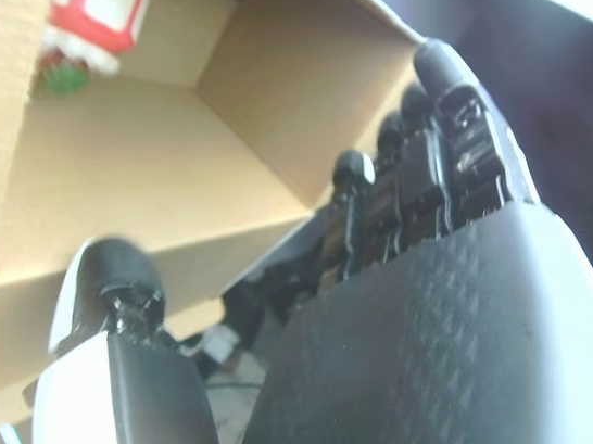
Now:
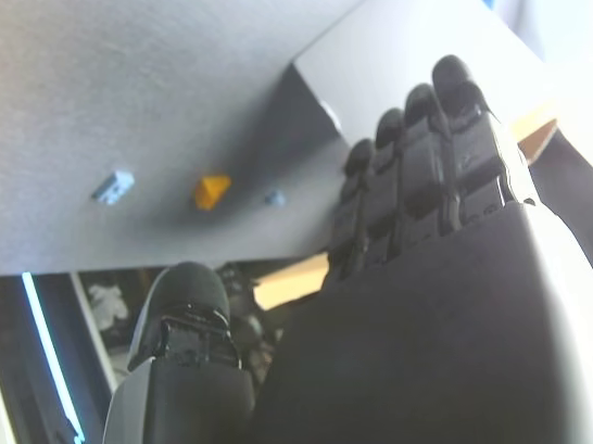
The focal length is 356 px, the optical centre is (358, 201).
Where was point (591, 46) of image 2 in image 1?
out of view
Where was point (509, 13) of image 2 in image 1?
out of view
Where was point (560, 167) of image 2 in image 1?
[539, 43]
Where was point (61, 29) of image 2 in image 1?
out of view
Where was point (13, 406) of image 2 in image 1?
out of view
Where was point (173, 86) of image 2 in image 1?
out of view
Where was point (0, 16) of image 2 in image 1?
out of view
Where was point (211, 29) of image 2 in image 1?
out of view
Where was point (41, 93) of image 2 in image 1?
out of view
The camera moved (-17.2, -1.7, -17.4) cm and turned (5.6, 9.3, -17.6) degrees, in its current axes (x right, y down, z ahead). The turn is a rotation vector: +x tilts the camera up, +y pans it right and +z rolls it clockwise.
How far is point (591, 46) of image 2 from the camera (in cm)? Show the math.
Same point in image 1: out of view, so can't triangulate
Depth ≈ 39.8 cm
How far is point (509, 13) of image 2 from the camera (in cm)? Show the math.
Same point in image 1: out of view, so can't triangulate
Depth ≈ 44.0 cm
